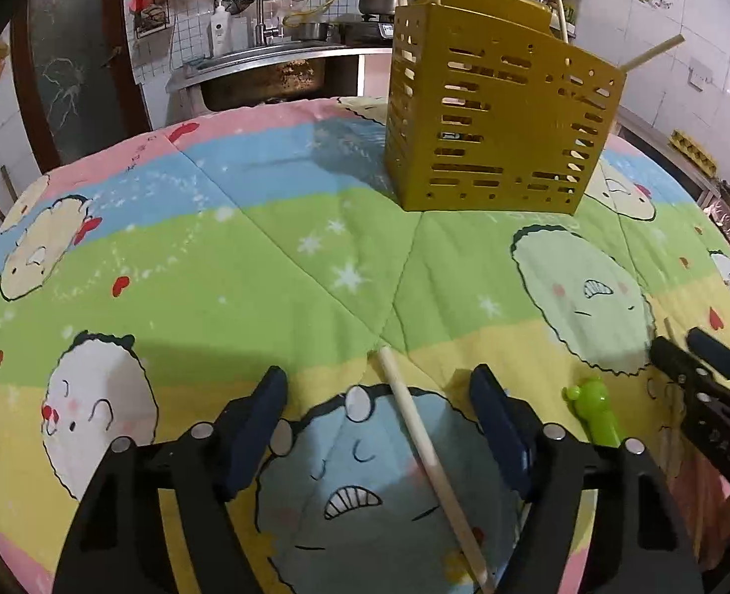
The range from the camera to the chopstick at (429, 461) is 3.8 inches.
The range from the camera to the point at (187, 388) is 4.4 inches.
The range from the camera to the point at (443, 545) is 3.1 inches.
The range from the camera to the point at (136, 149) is 9.9 inches.
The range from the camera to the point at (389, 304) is 5.5 inches.
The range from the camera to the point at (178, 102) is 38.4 inches.
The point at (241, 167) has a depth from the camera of 8.2 inches.
